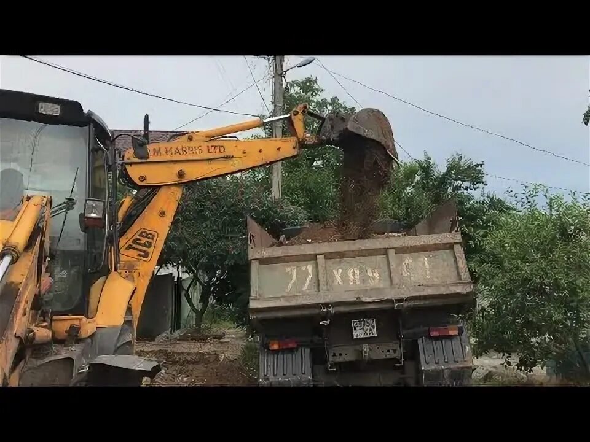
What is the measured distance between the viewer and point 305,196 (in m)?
12.0

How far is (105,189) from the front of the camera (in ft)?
16.9

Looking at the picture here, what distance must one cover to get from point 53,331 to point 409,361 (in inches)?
112

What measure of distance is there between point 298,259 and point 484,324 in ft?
8.79

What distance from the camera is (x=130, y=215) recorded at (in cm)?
581

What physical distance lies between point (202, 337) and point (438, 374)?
6.67 metres

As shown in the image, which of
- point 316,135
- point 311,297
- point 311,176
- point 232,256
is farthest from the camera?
point 311,176

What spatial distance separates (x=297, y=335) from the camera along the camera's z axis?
16.6 ft

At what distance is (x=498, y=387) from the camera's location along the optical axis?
3258 millimetres

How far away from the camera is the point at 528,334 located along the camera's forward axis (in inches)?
247

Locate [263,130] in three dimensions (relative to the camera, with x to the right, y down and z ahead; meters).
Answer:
(-0.70, -2.04, 13.91)

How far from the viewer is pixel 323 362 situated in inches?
207

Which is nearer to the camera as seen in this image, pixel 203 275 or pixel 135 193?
pixel 135 193

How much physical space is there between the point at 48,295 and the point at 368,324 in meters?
2.48

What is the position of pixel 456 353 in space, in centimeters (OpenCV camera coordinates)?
(130, 106, 496)

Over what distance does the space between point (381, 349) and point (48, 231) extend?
9.02 feet

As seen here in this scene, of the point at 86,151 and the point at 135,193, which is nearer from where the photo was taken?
the point at 86,151

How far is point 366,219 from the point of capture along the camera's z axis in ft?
19.7

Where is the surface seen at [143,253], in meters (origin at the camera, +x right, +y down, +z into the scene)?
(-1.37, 0.29, 5.59)

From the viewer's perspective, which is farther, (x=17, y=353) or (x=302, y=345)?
(x=302, y=345)

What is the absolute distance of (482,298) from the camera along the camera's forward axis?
6.62 metres

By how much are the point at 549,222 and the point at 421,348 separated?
2.14m

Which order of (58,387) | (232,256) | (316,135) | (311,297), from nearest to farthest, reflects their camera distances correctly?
(58,387) < (311,297) < (316,135) < (232,256)
